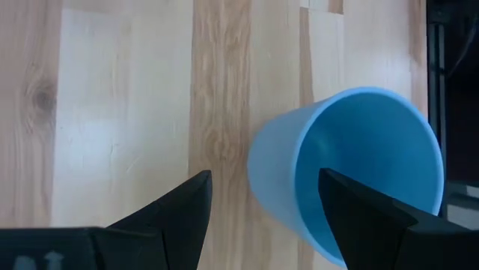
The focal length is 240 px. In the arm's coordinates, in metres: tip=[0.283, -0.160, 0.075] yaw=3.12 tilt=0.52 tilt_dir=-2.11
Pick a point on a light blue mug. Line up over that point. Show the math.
Light blue mug: at (361, 134)
Spot straight below the gripper: (226, 172)
Error right in the picture ≈ 0.079 m
Error up in the picture ≈ 0.026 m
Picture right, in the arm's axes = (cos(yaw), sin(yaw)) = (cos(3.12), sin(3.12)) = (-1.000, 0.022)
Picture up, in the arm's axes = (-sin(yaw), cos(yaw)) = (-0.022, -1.000)
Move = error right × picture right + error up × picture up = 0.079 × (-1.000, 0.022) + 0.026 × (-0.022, -1.000) = (-0.080, -0.024) m
Target = tip + move = (0.283, -0.160) + (-0.080, -0.024) = (0.203, -0.184) m
Length of the move = √((-0.080)² + (-0.024)²) = 0.084 m
Lined up before moving (within 0.02 m)? 0.084 ≥ 0.02, so no
